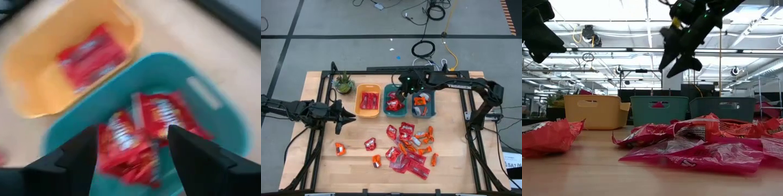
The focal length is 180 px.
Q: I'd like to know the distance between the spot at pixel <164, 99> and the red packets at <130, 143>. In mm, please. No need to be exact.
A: 78 millimeters
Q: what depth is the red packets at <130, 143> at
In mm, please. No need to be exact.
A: 213 millimeters
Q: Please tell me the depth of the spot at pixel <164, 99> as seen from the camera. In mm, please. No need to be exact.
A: 246 millimeters
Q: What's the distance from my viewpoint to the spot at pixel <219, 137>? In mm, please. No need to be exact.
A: 205 millimeters
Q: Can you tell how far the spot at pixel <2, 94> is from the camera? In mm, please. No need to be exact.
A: 341 millimeters
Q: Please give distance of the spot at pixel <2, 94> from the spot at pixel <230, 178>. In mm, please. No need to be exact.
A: 410 millimeters
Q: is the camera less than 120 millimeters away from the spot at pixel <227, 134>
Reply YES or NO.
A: NO
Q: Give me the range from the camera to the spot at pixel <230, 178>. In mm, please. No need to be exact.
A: 58 millimeters
